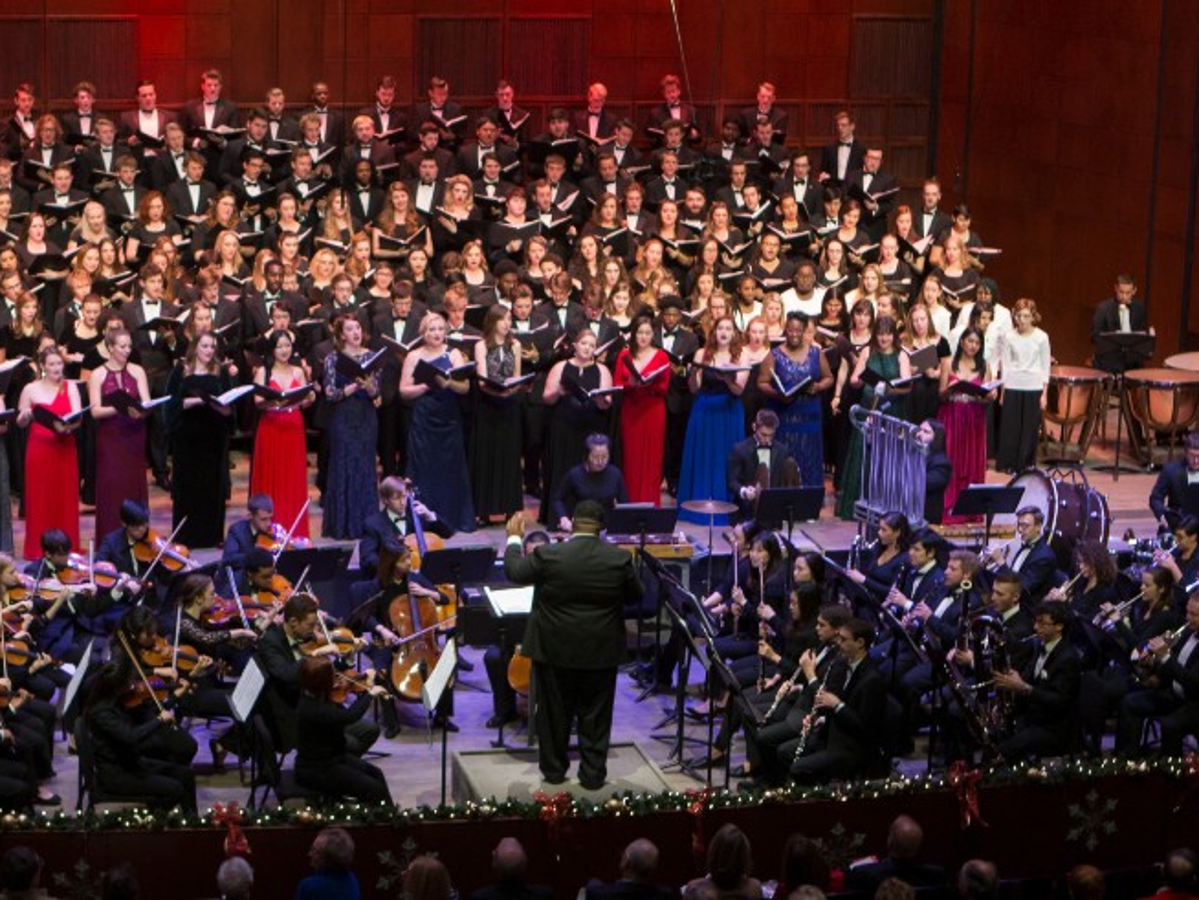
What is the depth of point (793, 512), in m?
12.352
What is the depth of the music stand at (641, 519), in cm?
1214.1
